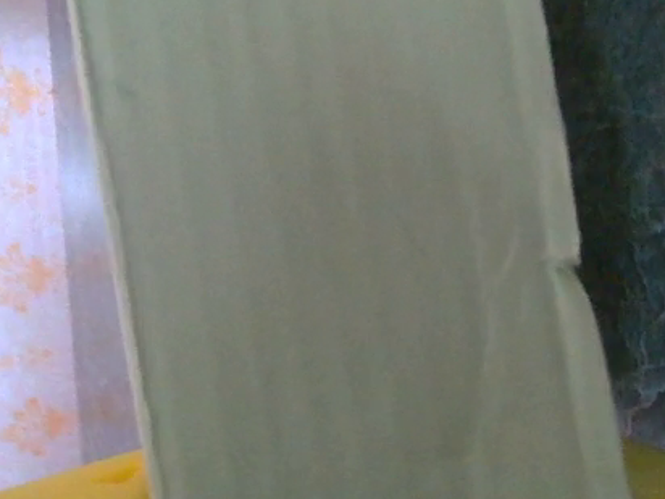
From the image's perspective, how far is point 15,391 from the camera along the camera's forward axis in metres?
0.536

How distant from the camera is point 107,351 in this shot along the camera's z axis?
0.429 m

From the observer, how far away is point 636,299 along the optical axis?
3.83 inches

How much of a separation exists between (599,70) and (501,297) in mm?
54

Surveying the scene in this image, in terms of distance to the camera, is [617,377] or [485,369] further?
[617,377]

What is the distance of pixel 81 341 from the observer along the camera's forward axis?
506 millimetres

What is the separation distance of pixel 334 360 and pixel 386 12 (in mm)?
34

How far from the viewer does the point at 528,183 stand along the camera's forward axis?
0.060m

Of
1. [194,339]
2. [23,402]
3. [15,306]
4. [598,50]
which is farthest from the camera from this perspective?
[23,402]

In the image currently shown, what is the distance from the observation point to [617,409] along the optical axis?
0.340 ft

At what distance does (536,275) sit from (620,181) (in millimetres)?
46

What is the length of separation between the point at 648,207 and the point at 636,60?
2.2 centimetres

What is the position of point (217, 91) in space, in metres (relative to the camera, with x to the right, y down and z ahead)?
(-0.011, -0.015, 0.059)

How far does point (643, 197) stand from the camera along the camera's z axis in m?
0.094

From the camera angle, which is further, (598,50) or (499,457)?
(598,50)

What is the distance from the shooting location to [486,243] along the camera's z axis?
0.198ft

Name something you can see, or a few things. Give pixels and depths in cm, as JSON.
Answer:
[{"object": "paper box", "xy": [331, 238], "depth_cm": 6.0}]

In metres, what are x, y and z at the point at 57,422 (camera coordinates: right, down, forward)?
(-0.241, 0.151, 0.568)
